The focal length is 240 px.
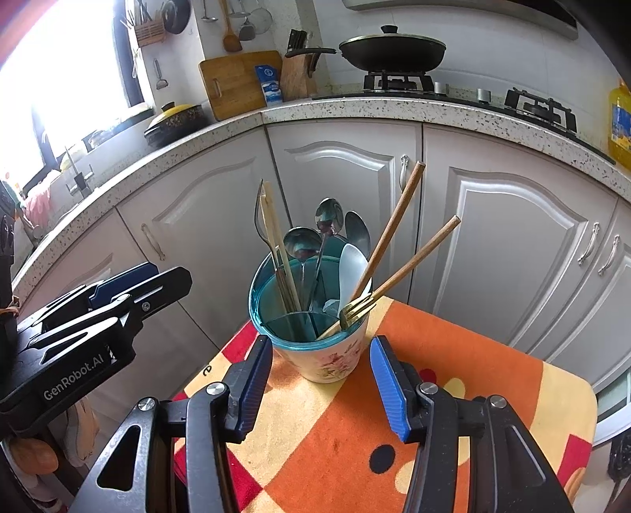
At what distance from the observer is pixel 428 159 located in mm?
411

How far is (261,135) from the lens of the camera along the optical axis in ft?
1.987

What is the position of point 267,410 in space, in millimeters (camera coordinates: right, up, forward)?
(-62, -161, 266)

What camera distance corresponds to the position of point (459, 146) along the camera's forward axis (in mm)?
350

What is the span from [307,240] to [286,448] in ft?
0.771

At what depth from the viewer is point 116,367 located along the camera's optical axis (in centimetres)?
6.7

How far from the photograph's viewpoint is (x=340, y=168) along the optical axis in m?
0.565

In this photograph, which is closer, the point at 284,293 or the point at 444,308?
the point at 284,293

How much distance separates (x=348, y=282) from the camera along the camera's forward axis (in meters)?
0.240

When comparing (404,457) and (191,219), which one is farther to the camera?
(191,219)

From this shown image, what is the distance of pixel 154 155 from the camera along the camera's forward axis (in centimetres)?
50.5

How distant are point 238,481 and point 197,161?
636 mm

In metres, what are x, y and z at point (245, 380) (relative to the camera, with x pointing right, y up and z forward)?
(-0.028, -0.039, 0.086)

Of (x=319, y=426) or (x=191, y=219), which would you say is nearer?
(x=319, y=426)

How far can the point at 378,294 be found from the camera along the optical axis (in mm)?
176

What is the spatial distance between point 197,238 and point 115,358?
589mm

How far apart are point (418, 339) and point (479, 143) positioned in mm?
365

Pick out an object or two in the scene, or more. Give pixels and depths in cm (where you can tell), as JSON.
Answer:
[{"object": "patterned cloth", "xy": [453, 367], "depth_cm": 26.1}, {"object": "utensil cup", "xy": [315, 336]}]
